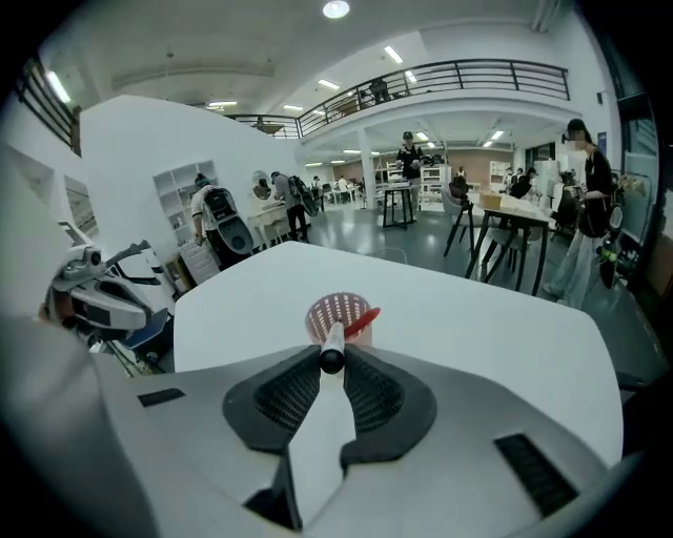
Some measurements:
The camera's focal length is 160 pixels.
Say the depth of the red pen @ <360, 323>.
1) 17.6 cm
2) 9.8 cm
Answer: 1
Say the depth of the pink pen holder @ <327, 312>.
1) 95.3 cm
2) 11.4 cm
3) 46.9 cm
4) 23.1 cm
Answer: 4
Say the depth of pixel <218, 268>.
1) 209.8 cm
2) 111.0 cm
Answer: 1
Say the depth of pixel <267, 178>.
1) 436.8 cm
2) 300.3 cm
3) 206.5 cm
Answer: 2
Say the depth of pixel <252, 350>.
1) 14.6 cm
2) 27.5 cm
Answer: 2
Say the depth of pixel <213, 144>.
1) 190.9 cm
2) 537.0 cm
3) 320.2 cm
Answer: 1
